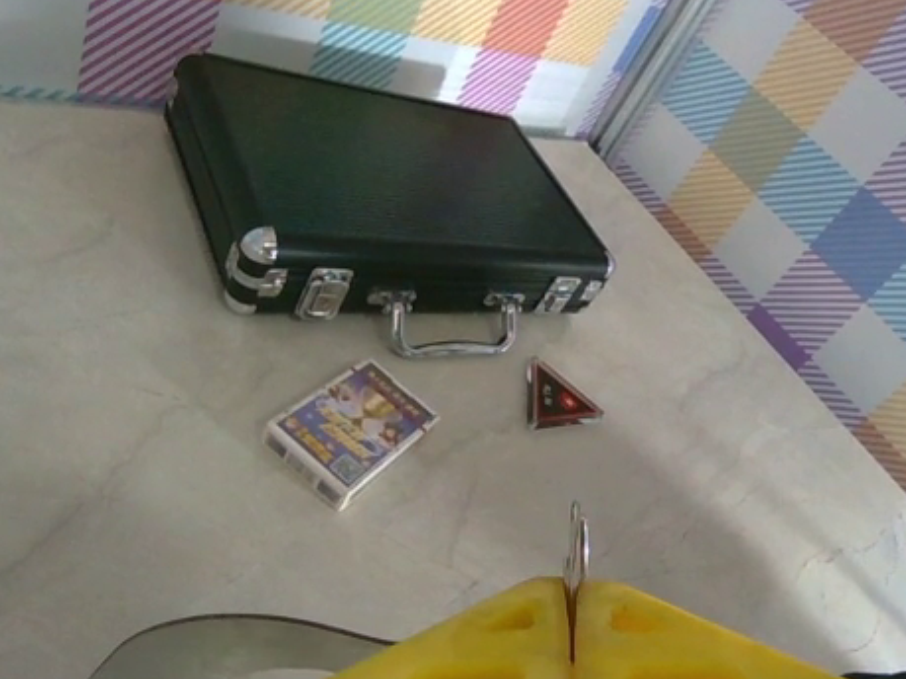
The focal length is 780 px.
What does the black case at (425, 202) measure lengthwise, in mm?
315mm.
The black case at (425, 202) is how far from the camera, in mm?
547mm.
